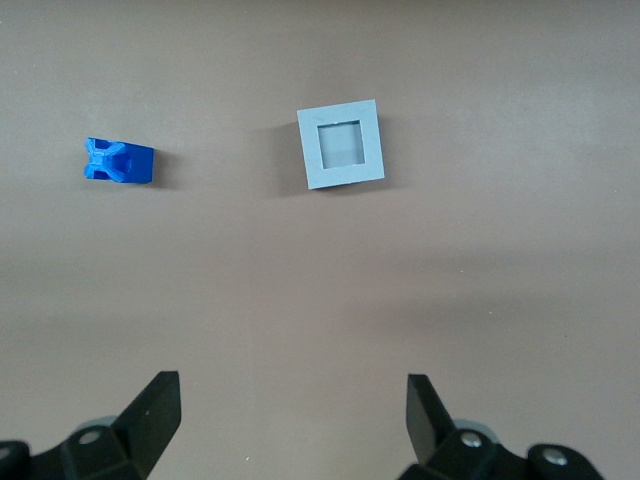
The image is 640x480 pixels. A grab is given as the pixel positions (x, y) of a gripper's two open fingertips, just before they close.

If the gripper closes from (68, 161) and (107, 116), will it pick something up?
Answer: No

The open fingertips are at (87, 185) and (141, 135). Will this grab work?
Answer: Yes

